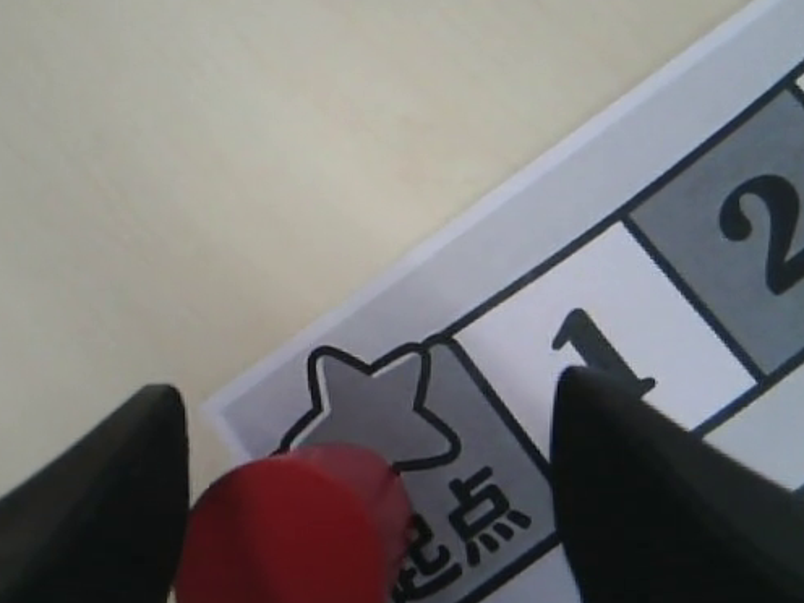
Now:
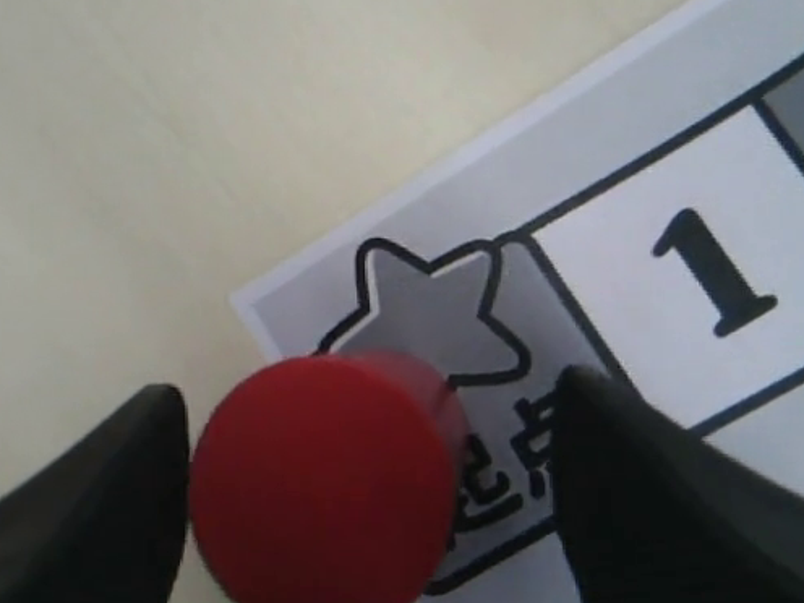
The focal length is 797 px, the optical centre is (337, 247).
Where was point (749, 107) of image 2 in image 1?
[619, 223]
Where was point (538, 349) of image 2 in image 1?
[466, 434]
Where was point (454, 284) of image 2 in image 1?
[392, 382]
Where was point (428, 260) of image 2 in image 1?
[369, 363]
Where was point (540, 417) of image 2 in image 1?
[472, 493]
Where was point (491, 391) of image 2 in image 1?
[429, 474]
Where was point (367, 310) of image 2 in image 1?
[319, 409]
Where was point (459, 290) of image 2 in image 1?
[396, 387]
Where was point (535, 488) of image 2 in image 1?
[472, 557]
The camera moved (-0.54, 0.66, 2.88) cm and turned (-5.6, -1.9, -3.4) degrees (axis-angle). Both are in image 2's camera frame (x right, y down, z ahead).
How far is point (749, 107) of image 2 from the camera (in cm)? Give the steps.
Same point in image 1: (619, 223)
Lens distortion: small
Without the rotation = (619, 223) rotated by (5.6, 1.9, 3.4) degrees = (654, 162)
Shift in x = 654 - 749 = -95 px
Pixels from centre = 654 - 337 = 317 px
Depth = (focal length · move right - pixels from centre · move ahead) / shift = (797 · (-0.54) - 317 · 2.88) / (-95) = (-430.38 - 912.96) / (-95) = -1343.34 / (-95) = 14.1 cm
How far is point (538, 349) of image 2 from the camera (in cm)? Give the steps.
Same point in image 1: (466, 434)
Lens distortion: small
Without the rotation = (466, 434) rotated by (5.6, 1.9, 3.4) degrees = (482, 362)
Shift in x = 482 - 538 = -56 px
Pixels from centre = 482 - 337 = 145 px
Depth = (focal length · move right - pixels from centre · move ahead) / shift = (797 · (-0.54) - 145 · 2.88) / (-56) = (-430.38 - 417.6) / (-56) = -847.98 / (-56) = 15.1 cm
